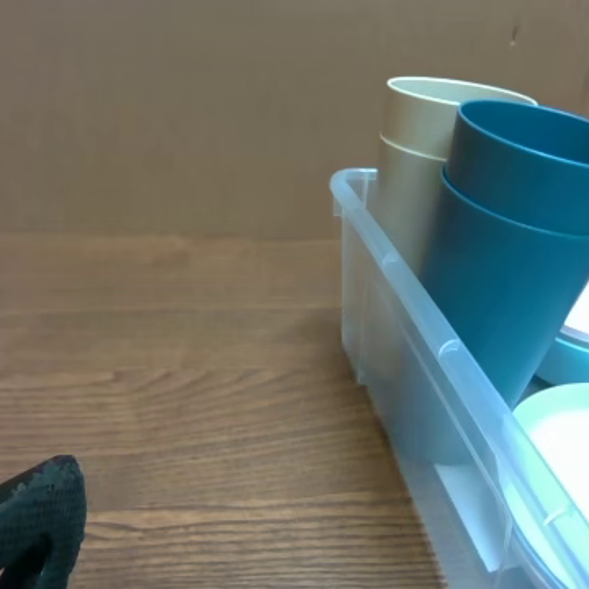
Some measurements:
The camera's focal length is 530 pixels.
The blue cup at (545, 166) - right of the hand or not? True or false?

True

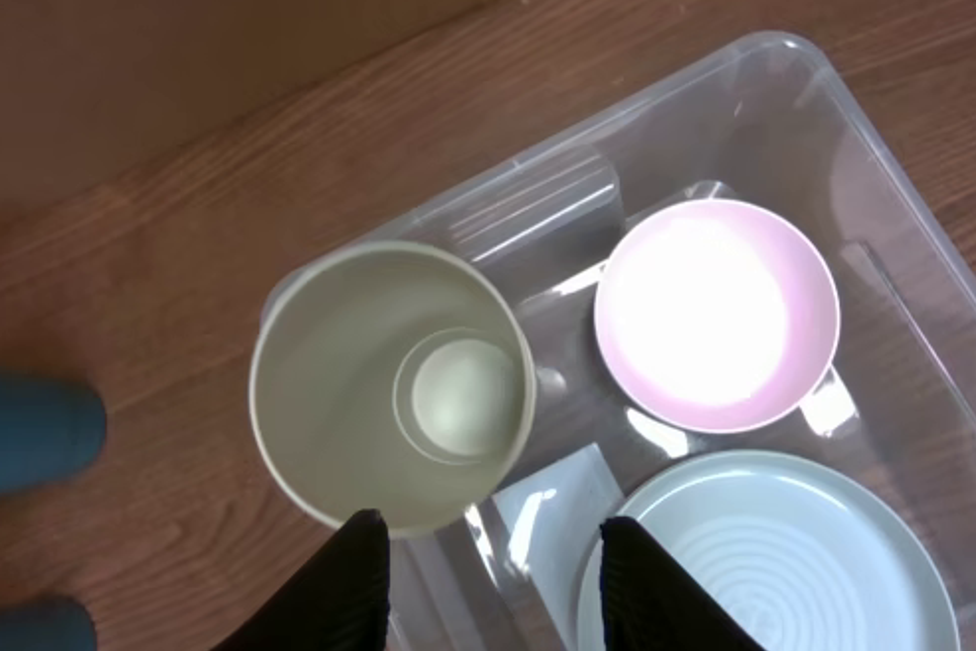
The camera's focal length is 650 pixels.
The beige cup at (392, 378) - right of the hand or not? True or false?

False

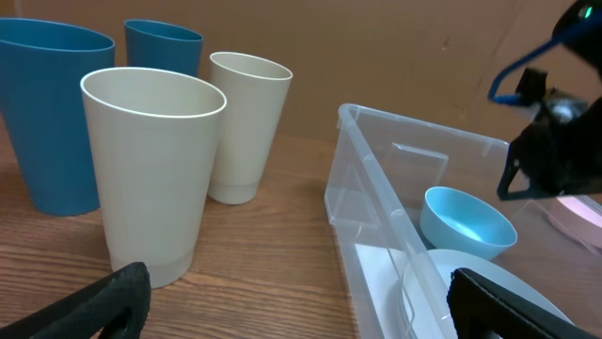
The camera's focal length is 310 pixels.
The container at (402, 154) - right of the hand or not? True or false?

True

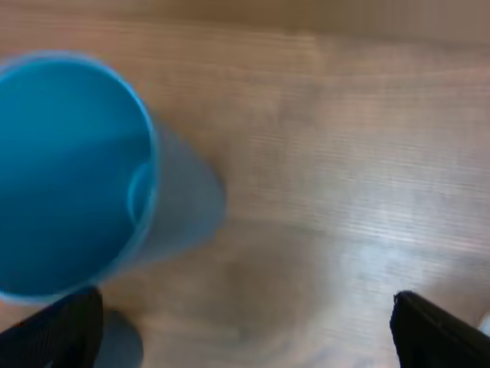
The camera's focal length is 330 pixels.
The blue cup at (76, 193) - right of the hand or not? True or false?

False

